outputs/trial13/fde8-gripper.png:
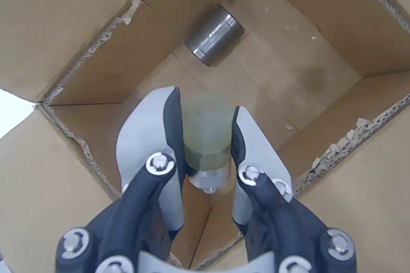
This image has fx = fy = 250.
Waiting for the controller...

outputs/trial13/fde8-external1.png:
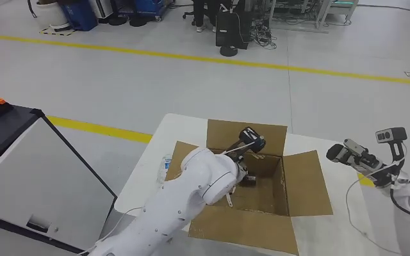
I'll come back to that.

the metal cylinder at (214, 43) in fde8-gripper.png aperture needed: 6.9 cm
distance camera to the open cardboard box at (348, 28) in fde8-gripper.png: 27.2 cm
